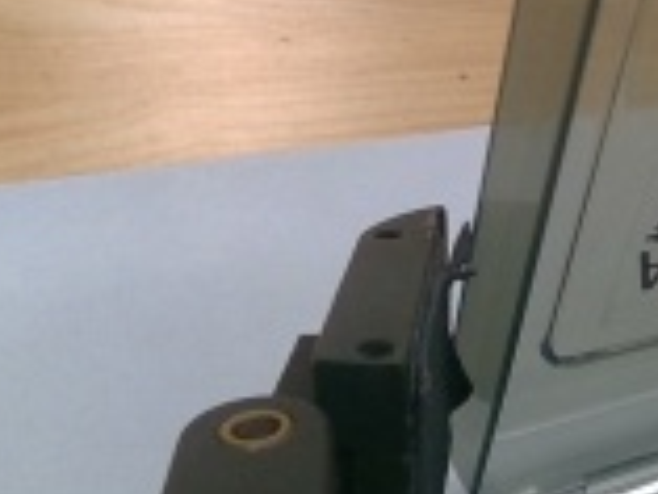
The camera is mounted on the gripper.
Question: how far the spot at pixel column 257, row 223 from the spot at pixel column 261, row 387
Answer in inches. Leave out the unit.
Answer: 1.5

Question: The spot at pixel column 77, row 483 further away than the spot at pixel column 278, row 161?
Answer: No.

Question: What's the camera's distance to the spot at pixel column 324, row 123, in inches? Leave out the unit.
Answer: 9.4

